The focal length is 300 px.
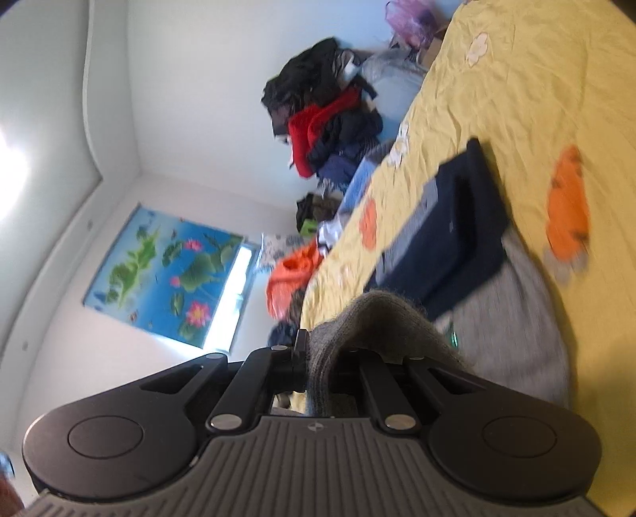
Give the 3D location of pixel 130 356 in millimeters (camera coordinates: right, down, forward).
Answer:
(-1535, 754, 2058)

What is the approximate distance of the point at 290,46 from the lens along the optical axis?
5.824 feet

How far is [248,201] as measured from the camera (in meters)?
3.180

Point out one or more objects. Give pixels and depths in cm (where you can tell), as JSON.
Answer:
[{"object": "yellow bedspread", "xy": [537, 80]}, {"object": "grey cloth", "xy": [516, 318], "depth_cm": 18.4}]

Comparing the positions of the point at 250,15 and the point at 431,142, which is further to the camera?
the point at 250,15

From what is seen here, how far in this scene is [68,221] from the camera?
6.815 ft

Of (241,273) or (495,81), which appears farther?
(241,273)

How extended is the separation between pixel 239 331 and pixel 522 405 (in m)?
2.534

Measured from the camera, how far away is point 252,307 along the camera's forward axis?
8.387ft

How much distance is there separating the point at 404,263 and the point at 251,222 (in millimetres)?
2801

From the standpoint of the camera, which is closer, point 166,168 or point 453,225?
point 453,225

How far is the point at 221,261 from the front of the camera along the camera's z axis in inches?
106.99

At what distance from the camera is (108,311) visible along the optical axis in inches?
85.54

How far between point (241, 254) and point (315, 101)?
5.397ft

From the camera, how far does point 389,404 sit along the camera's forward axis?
63mm

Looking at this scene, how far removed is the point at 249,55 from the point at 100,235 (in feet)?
7.482

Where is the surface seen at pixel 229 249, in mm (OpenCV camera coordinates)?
(-831, -169, 2816)

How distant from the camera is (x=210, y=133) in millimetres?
2540
